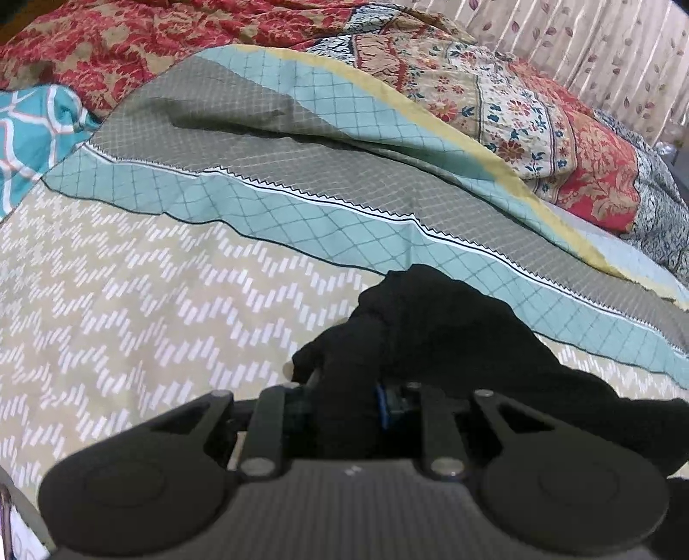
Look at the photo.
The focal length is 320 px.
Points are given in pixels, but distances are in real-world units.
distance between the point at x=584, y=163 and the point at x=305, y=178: 422 mm
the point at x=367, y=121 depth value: 359 mm
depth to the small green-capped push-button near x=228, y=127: Can't see any small green-capped push-button
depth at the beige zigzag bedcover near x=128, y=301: 189 mm
